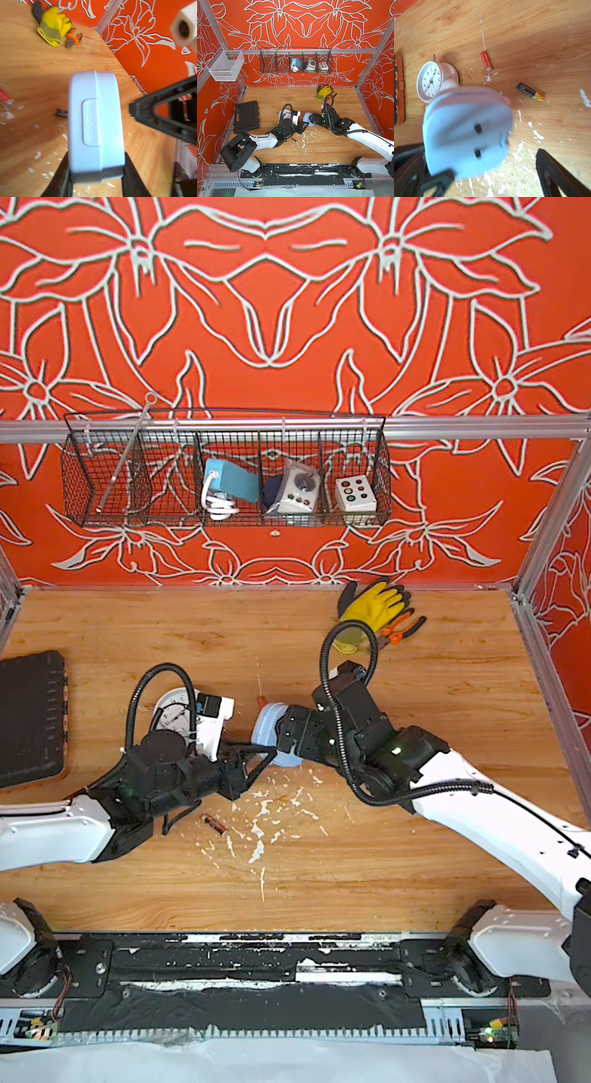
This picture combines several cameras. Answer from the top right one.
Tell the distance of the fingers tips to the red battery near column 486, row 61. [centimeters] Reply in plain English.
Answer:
Around 20.4 centimeters to the red battery near column 486, row 61.
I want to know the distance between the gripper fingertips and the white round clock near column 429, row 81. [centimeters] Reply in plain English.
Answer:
Something like 26.7 centimeters.
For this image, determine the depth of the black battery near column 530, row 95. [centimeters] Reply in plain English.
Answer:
20.9 centimeters from the camera.
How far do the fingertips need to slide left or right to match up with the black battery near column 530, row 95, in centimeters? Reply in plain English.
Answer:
Close to 8.5 centimeters right.
